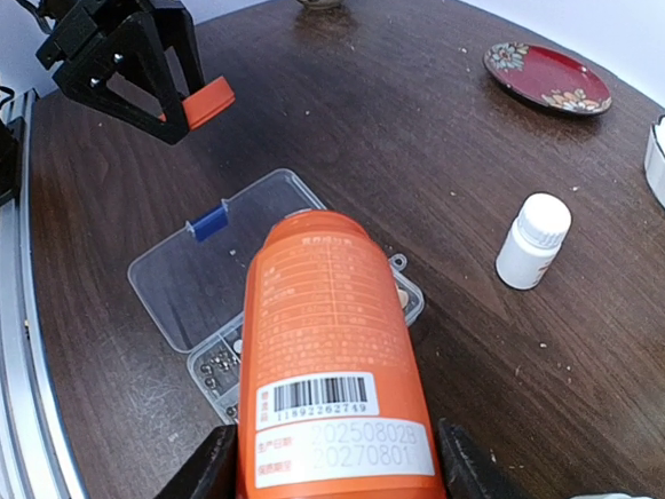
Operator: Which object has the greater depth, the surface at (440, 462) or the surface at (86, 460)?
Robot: The surface at (86, 460)
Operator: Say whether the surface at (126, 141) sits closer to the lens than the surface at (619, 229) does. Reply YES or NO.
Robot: NO
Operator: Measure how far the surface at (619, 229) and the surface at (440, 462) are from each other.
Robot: 27.4 cm
